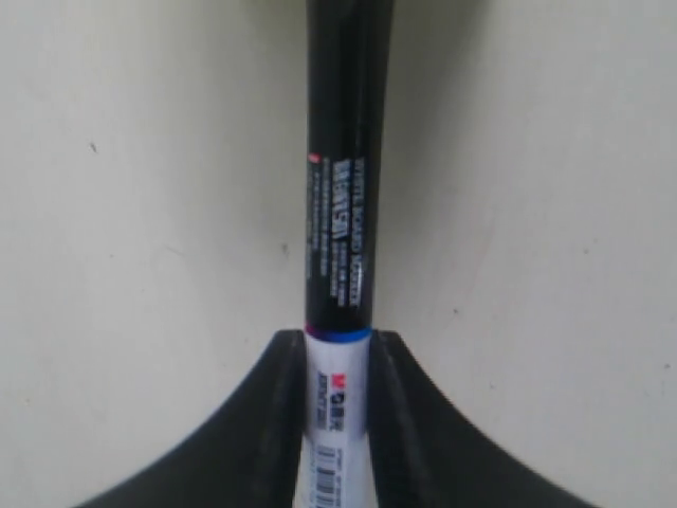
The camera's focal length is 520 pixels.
[request] What's the distance from my viewpoint to the marker at (341, 243)?
[A] 0.176 meters
[B] 0.618 meters
[C] 0.094 meters
[D] 0.330 meters
[reply] C
[request] Is the spot at pixel (269, 132) out past 0.23 meters from the camera?
[A] No
[B] Yes
[reply] A
[request] If you stretched a string from the marker at (341, 243) straight to the spot at pixel (664, 165), how long would it be?
[A] 0.070 meters
[B] 0.034 meters
[reply] A
[request] Identify whichever of the spot at pixel (420, 476) and the spot at pixel (302, 359) lies farther from the camera.
[A] the spot at pixel (420, 476)
[B] the spot at pixel (302, 359)
[reply] B
[request] How much distance lies between the spot at pixel (302, 359) and the spot at pixel (538, 274), point to point?
[A] 0.034 meters
[B] 0.019 meters
[C] 0.061 meters
[reply] C
[request] how about the spot at pixel (672, 334), is it farther than 0.2 meters from the camera
[A] No
[B] Yes
[reply] A
[request] Distance of the spot at pixel (538, 274) from the lens?
[A] 0.079 meters
[B] 0.125 meters
[C] 0.197 meters
[reply] B
[request] Work out how far the spot at pixel (664, 165) is from the camera's viewpoint.
[A] 0.223 meters
[B] 0.108 meters
[reply] B
